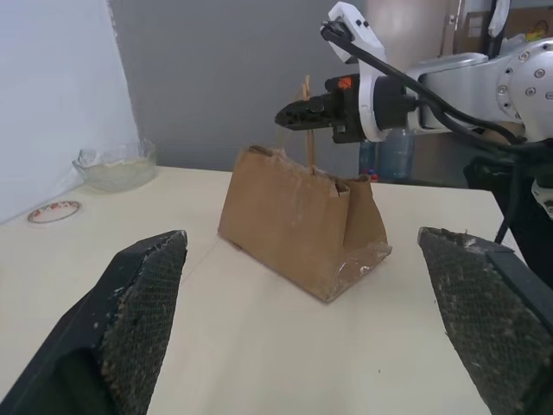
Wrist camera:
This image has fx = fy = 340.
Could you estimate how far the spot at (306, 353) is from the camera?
12.1 in

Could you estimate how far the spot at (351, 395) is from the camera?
10.5 in

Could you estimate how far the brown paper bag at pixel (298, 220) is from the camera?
14.5 in

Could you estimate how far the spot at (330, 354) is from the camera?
12.0 in

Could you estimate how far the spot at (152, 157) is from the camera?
29.9 in

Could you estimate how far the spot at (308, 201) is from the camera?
14.0 in

